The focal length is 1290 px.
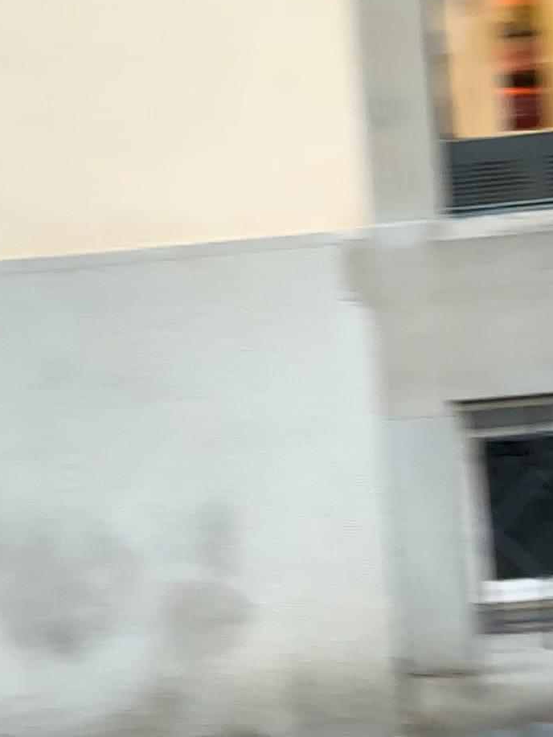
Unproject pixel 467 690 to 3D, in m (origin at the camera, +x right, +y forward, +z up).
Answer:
(0.43, 3.02, -0.73)

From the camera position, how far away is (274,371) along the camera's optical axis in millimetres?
2911

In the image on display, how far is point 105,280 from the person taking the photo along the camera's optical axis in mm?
2883

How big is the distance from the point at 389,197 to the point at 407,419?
502 millimetres

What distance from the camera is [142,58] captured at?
281 centimetres

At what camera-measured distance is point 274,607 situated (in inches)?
118

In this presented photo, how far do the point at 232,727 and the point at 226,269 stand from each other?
1.06 m

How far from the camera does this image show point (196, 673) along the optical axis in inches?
119

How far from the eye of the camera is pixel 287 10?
280 centimetres

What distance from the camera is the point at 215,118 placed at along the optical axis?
9.28 feet

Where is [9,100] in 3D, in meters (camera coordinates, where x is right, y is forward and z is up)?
(-0.60, 2.82, 0.60)

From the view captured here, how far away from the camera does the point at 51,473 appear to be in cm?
295

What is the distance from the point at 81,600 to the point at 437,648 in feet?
2.69

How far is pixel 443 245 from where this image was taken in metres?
2.87

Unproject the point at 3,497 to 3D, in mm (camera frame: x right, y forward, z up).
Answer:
(-627, 2954, -298)
